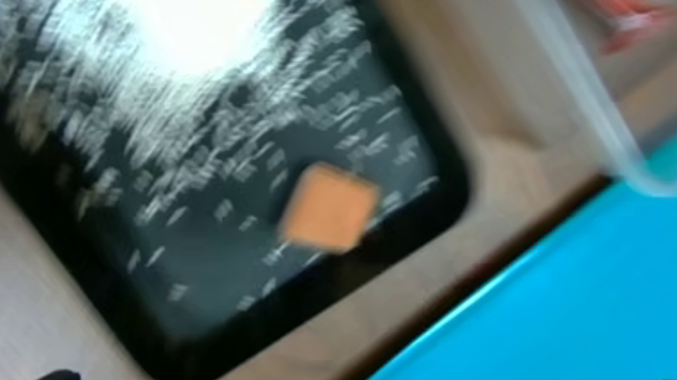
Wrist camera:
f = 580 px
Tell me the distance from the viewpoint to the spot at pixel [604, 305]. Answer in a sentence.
The distance between the lens and the spot at pixel [604, 305] is 34.9 centimeters.
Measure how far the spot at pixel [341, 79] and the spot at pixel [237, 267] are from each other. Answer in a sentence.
The vector from the spot at pixel [341, 79] to the spot at pixel [237, 267] has a length of 11.2 centimeters.
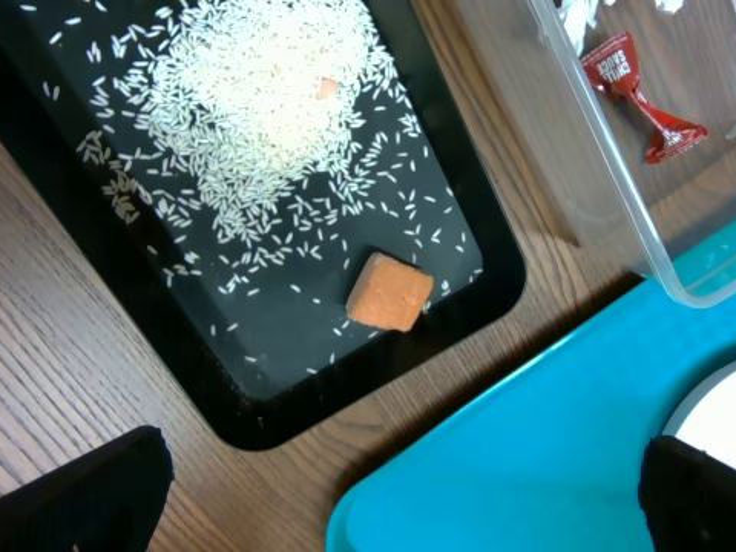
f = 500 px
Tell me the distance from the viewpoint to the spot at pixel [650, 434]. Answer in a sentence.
The distance between the lens and the spot at pixel [650, 434] is 34.6 centimeters.
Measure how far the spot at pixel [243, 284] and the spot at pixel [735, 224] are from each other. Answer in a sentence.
The vector from the spot at pixel [243, 284] to the spot at pixel [735, 224] has a length of 32.6 centimeters.
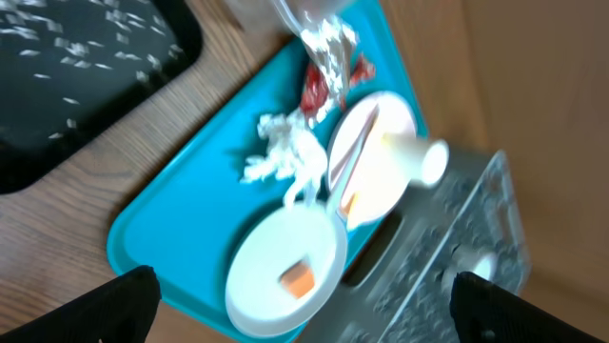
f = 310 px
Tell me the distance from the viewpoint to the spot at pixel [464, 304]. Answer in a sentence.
The distance between the lens and the spot at pixel [464, 304] is 8.8 centimeters.
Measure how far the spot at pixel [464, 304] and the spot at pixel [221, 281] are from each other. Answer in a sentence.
The vector from the spot at pixel [464, 304] to the spot at pixel [221, 281] has a length of 31.5 centimeters.
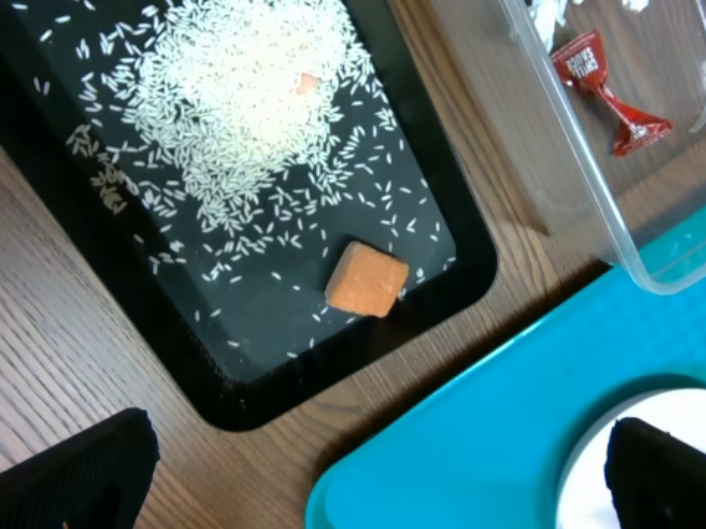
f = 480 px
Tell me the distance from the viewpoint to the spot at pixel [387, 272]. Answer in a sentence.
The distance between the lens and the spot at pixel [387, 272] is 27.5 centimeters.
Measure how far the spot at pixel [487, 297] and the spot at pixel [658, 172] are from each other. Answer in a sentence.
The vector from the spot at pixel [487, 297] to the spot at pixel [658, 172] has a length of 14.8 centimeters.
